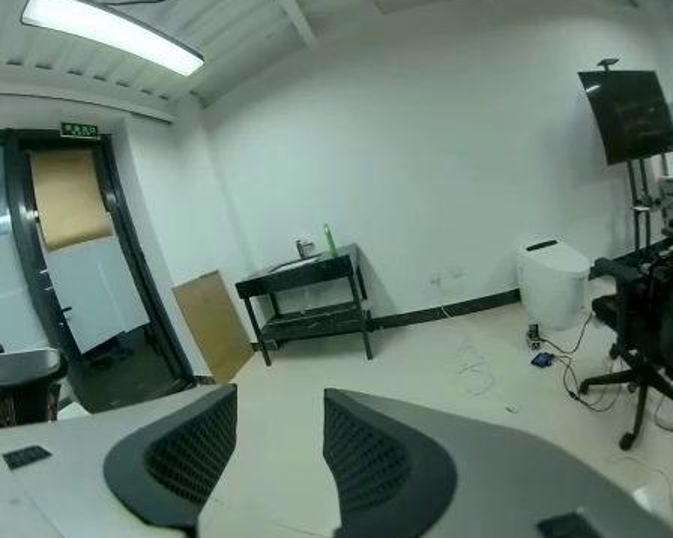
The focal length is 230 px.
Q1. Estimate the distance between the camera and the spot at pixel <208, 81>. Use a full sentence.
A1. The camera is separated from the spot at pixel <208, 81> by 163 centimeters.

Q2. Estimate the distance between the camera and the spot at pixel <296, 483>. Use a full sentence.
A2. The camera is separated from the spot at pixel <296, 483> by 80 centimeters.

Q3. Estimate the distance between the camera and the spot at pixel <89, 373>. Use a full sentence.
A3. The camera is separated from the spot at pixel <89, 373> by 90 centimeters.

Q4. Estimate the distance between the camera and the spot at pixel <239, 157>. Use a full sentence.
A4. The camera is separated from the spot at pixel <239, 157> by 192 centimeters.

Q5. Estimate the distance between the camera and the spot at pixel <341, 104>. Use a full sentence.
A5. The camera is separated from the spot at pixel <341, 104> by 167 centimeters.

Q6. Estimate the distance between the camera and the spot at pixel <74, 271>. Use a full sentence.
A6. The camera is separated from the spot at pixel <74, 271> by 94 centimeters.

